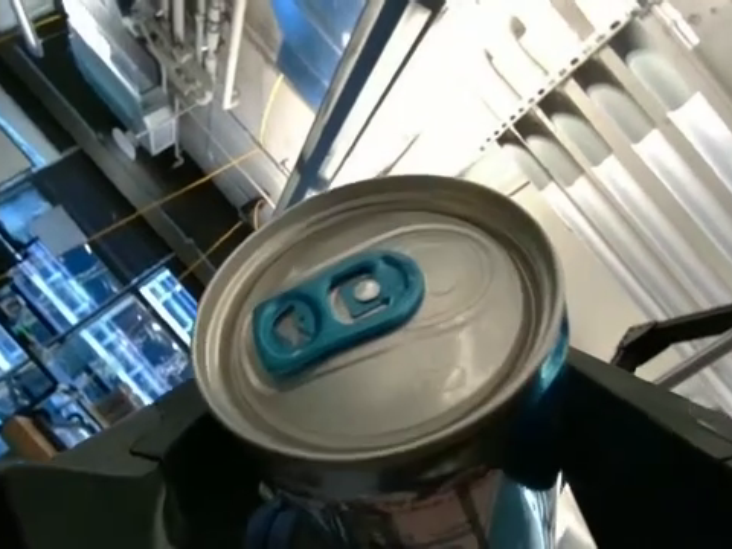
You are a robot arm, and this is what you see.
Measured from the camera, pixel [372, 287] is 77 mm away.
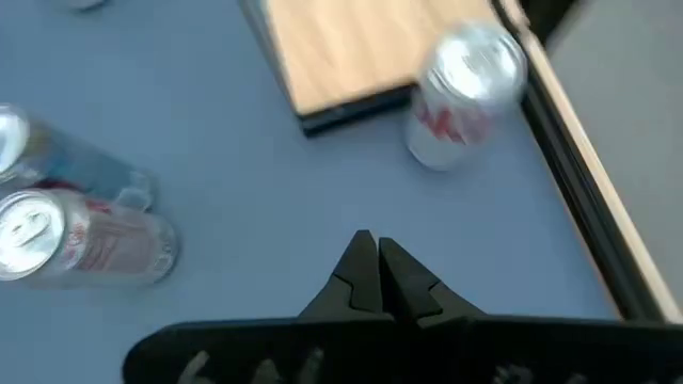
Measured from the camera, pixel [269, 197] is 318 mm away.
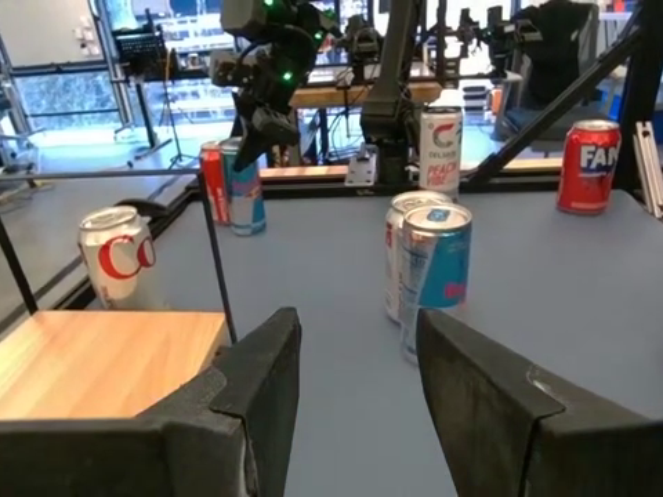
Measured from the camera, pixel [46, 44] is 4183 mm away.
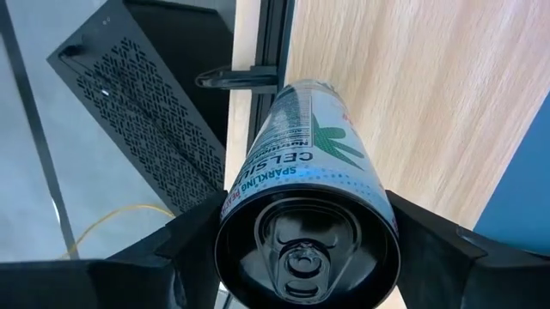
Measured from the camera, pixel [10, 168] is 1631 mm away.
